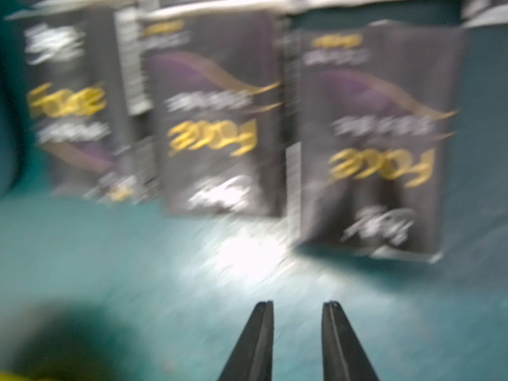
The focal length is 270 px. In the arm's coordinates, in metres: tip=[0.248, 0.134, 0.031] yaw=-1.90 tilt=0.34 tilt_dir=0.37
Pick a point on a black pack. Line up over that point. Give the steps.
Black pack: at (378, 75)
Where the gripper would land: (300, 281)
Error right in the picture: about 0.024 m
Error up in the picture: about 0.077 m
Picture right, in the arm's axes = (cos(yaw), sin(yaw)) = (cos(-1.90), sin(-1.90)) = (-0.323, -0.946)
Picture up, in the arm's axes = (-sin(yaw), cos(yaw)) = (0.946, -0.323)
Move = error right * picture right + error up * picture up = 0.024 * (-0.323, -0.946) + 0.077 * (0.946, -0.323) = (0.065, -0.048) m
New position = tip + move = (0.248, 0.134) + (0.065, -0.048) = (0.313, 0.086) m
Length of the move = sqrt(0.065^2 + (-0.048)^2) = 0.081 m
Already lined up (within 0.02 m)? 0.081 >= 0.02, so no
